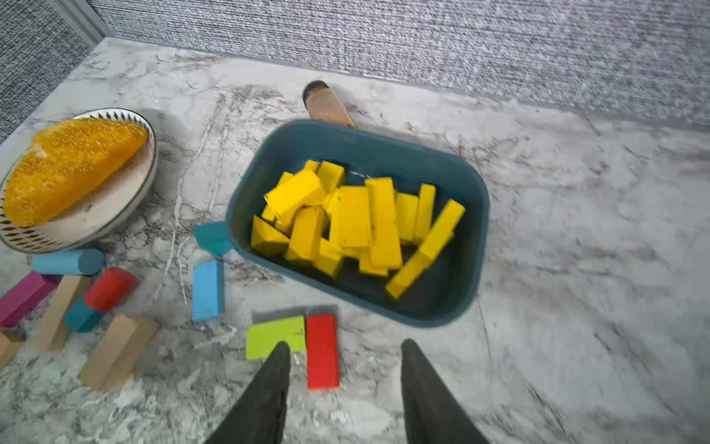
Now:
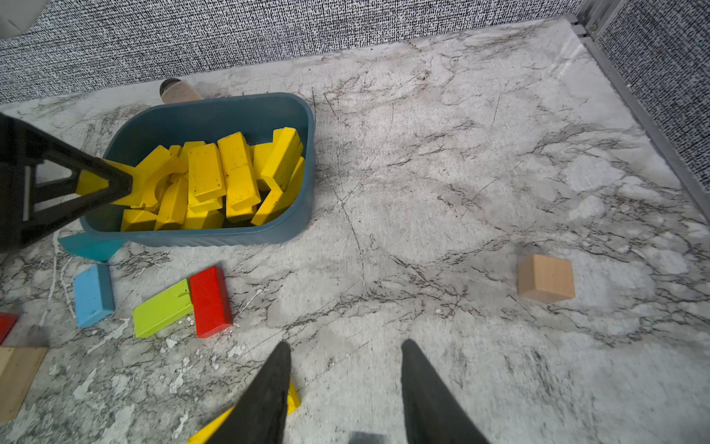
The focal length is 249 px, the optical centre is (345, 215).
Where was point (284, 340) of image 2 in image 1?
[392, 426]
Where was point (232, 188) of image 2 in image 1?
[377, 246]
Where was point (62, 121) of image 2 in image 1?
[195, 81]
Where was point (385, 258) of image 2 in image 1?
[519, 383]
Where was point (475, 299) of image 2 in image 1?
out of view
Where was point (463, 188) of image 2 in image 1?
[629, 336]
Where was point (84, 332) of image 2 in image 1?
[193, 323]
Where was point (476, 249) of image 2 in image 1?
[635, 421]
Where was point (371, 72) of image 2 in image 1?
[534, 141]
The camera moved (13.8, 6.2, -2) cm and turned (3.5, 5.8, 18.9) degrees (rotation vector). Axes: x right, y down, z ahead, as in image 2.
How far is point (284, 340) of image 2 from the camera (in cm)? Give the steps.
Match in image 1: (392, 426)
Lens distortion: small, but non-square pixels can throw off triangulation
Estimated depth ≈ 24.3 cm
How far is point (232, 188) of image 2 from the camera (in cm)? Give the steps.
Match in image 1: (377, 246)
Lens distortion: small
With the camera's turn undone = (377, 246) rotated by (-3.5, -5.8, -18.9) degrees = (363, 253)
Shift in x = 363 - 232 = 131 px
Pixels from centre = 363 - 345 = 18 px
Depth = (focal length · move right - pixels from centre · move ahead) / shift = (249 · 13.8 - 18 · (-2)) / 131 = (3436.2 - (-36)) / 131 = 3472.2 / 131 = 26.5 cm
